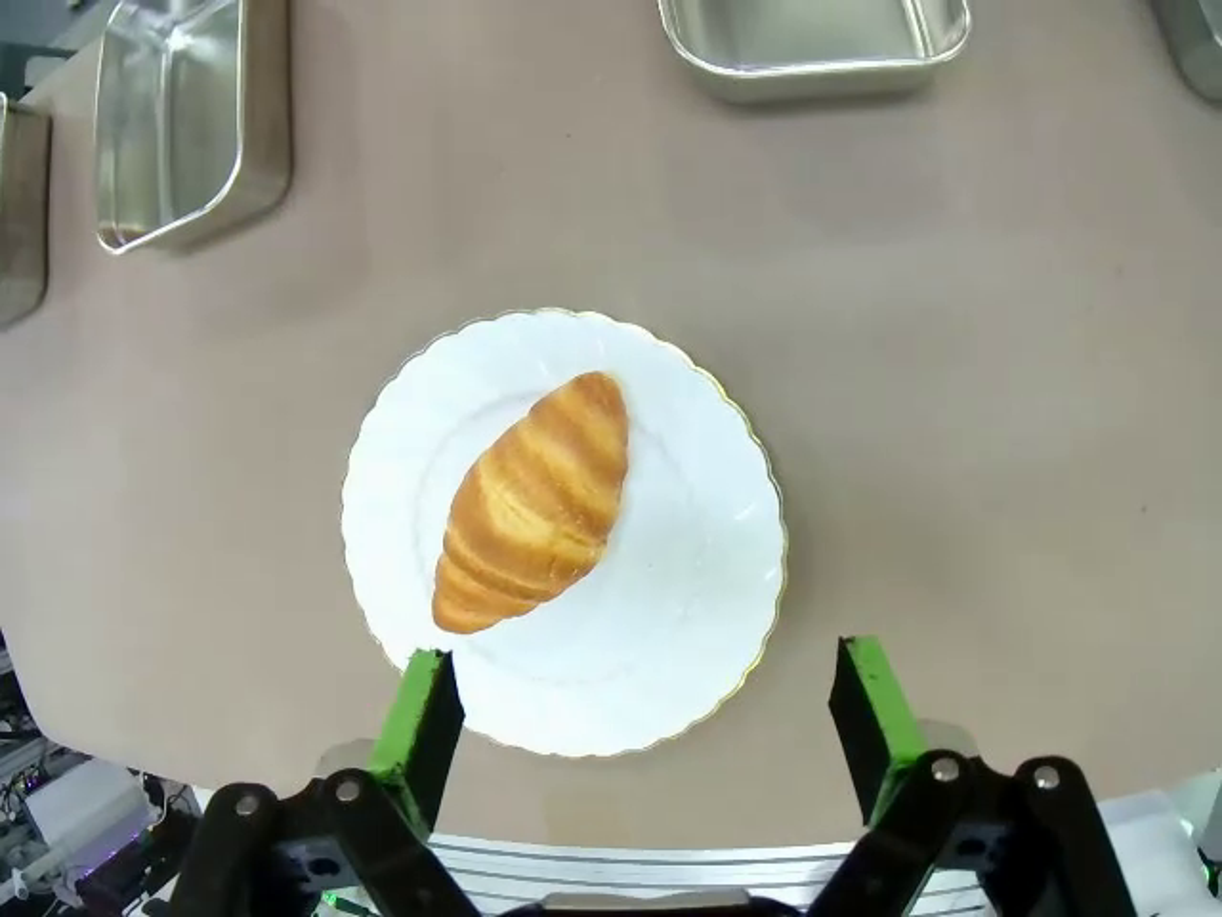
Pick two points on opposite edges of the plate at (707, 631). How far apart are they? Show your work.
Physical span ~ 22.2 cm
Edges: (392, 380), (741, 683)
Apparent span = sqrt((741 - 392)**2 + (683 - 380)**2) = 462 px
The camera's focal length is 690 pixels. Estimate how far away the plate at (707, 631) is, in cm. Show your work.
Depth = focal length * physical span / apparent span = 690 * 22.2 / 462 = 33.2 cm
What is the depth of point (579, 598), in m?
0.333
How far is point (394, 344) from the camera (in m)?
0.336
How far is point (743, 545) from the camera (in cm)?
30.4
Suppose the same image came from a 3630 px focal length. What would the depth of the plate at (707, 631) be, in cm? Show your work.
Depth = focal length * physical span / apparent span = 3630 * 22.2 / 462 = 174.4 cm
